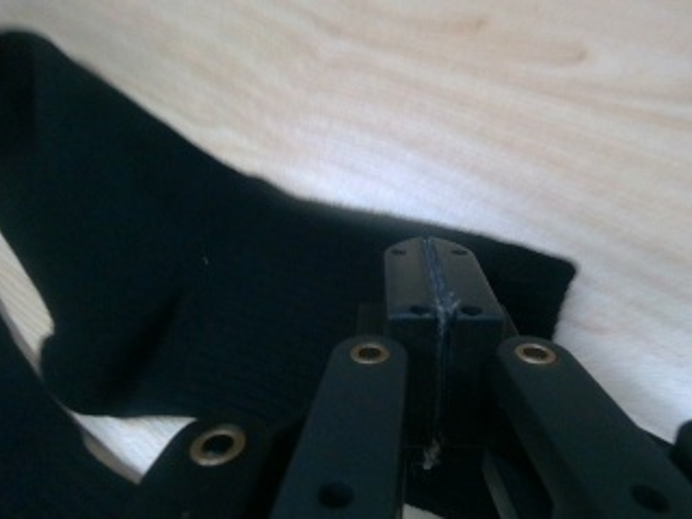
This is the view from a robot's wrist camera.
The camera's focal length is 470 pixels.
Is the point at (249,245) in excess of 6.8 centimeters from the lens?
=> Yes
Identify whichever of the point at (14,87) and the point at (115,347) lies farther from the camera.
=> The point at (14,87)
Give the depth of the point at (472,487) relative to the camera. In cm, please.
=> 8.8 centimeters
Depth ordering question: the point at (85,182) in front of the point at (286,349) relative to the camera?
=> No
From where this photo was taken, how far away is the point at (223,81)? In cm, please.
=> 20.4 centimeters
